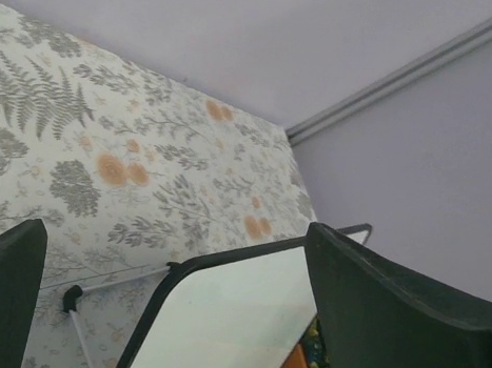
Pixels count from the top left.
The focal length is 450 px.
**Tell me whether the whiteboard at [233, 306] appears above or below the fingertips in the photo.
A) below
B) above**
A)

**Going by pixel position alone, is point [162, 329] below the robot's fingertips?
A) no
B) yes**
B)

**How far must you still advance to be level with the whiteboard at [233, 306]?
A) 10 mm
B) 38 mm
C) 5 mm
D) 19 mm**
B)

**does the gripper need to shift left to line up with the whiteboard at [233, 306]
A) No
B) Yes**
A)

